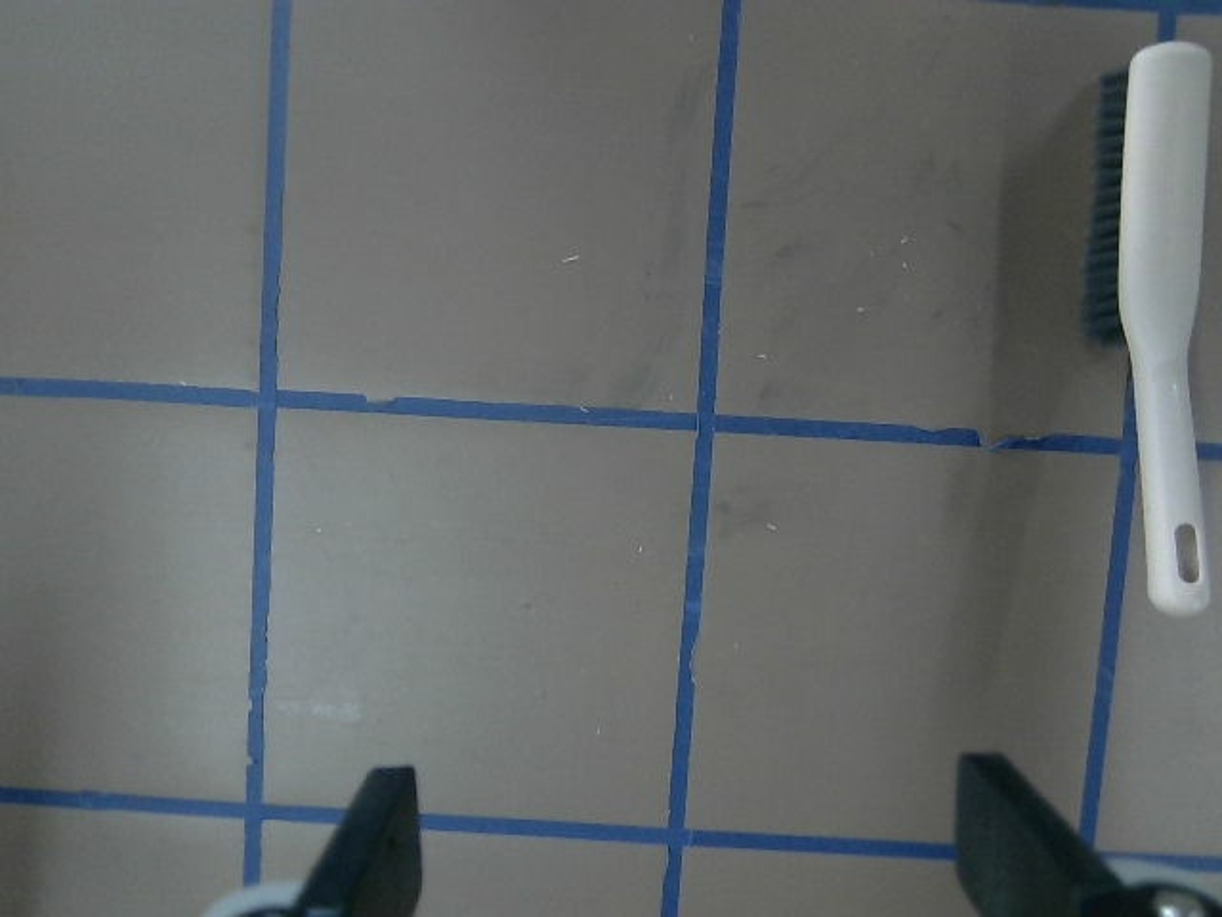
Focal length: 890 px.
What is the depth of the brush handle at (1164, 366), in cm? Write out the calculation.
Real size ≈ 27.4 cm
Opposite edges: (1164, 44), (1164, 612)
Size in the image = 612 - 44 = 568 px
Distance = focal length * real size / size in the image = 890 * 27.4 / 568 = 42.9 cm
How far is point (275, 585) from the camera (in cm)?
50.4
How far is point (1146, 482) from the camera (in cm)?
42.9
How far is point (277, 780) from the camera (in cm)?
51.2
